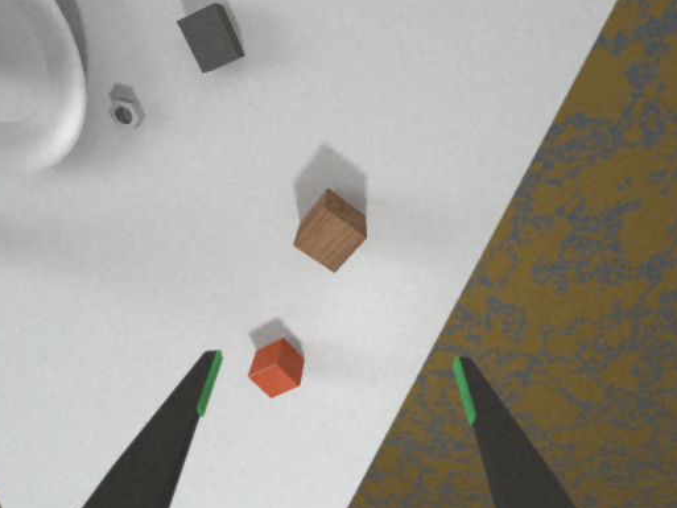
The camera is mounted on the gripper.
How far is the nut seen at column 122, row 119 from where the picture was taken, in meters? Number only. 0.285
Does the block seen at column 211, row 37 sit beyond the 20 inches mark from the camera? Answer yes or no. no
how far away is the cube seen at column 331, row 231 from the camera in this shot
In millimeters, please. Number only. 283
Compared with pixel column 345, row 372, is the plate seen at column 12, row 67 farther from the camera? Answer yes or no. no
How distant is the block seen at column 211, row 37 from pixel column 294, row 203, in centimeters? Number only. 12.9
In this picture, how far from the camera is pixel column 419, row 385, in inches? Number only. 58.3
